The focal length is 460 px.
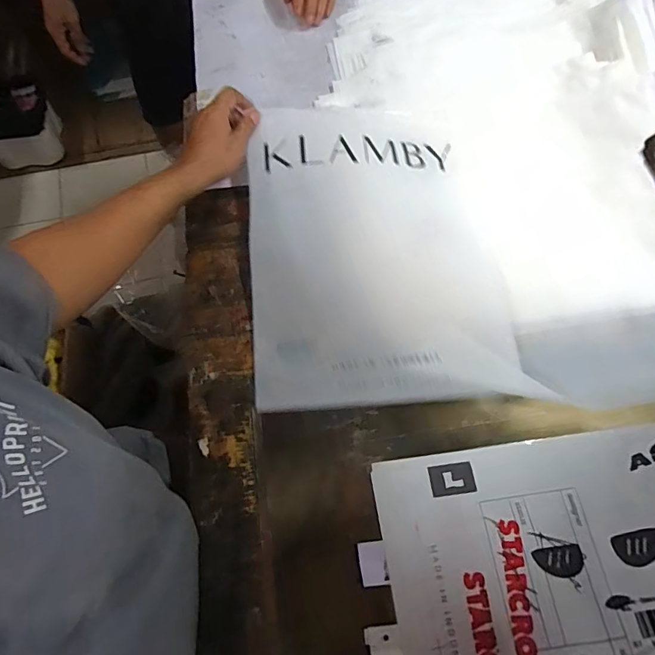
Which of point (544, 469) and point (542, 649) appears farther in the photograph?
point (544, 469)

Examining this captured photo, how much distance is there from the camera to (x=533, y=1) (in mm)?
735

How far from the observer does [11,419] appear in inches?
10.81

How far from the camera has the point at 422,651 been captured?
0.44 m

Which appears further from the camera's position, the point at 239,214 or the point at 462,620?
the point at 239,214

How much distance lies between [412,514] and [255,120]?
51.6cm

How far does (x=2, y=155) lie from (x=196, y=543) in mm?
1750

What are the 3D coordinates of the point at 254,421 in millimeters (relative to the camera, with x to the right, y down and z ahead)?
(-82, 105, 515)

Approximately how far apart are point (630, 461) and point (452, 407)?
0.20 m

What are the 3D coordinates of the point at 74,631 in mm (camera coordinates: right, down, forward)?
(-150, 179, 274)

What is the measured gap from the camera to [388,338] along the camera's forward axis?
1.735 feet

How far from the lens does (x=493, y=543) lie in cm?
47.3

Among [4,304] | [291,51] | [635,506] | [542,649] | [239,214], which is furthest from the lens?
[291,51]

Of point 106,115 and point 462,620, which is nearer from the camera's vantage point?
point 462,620

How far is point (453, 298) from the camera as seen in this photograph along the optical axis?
545 mm

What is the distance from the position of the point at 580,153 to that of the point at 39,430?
2.291 ft

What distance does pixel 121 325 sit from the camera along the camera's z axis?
138.1 centimetres

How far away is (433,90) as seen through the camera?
65.0 centimetres

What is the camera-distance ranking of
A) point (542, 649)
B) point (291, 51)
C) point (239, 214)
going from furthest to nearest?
point (291, 51)
point (239, 214)
point (542, 649)

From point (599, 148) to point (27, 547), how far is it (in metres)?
0.75

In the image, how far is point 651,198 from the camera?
23.85 inches

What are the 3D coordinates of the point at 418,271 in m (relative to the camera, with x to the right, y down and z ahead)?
(0.108, -0.067, 0.548)

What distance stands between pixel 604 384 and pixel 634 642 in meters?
0.25
